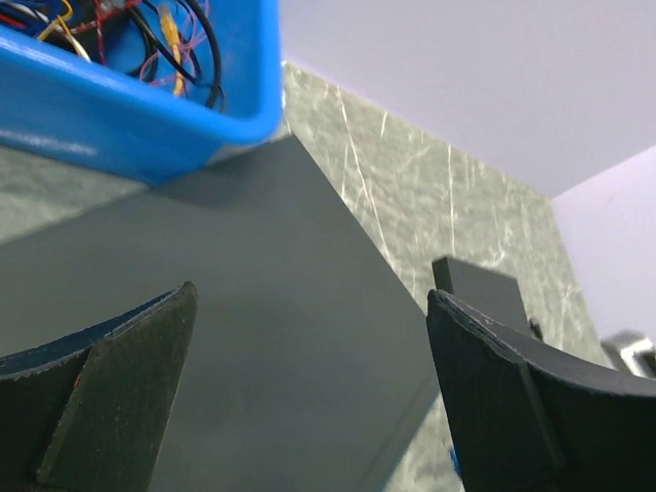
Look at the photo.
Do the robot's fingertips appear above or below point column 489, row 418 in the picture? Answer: above
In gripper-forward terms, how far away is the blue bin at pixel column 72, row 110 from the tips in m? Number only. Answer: 0.136
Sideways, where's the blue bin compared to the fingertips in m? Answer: left: 0.152
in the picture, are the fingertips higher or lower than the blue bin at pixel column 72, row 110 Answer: lower
